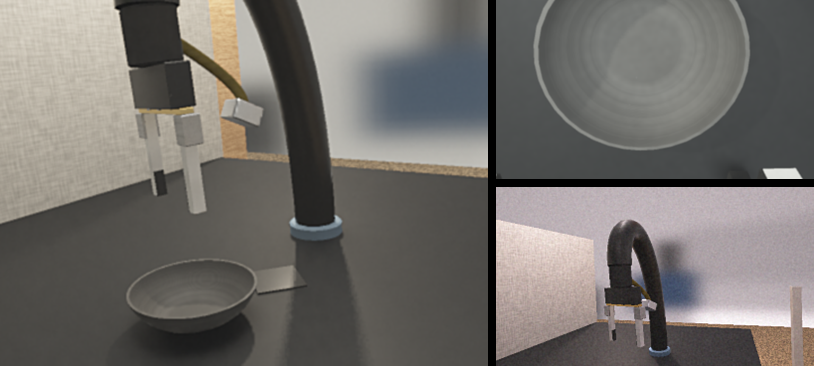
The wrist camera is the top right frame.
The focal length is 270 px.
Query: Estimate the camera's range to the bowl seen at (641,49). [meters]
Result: Roughly 0.234 m
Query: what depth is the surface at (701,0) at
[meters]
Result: Roughly 0.203 m
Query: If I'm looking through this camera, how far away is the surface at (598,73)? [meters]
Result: Roughly 0.241 m
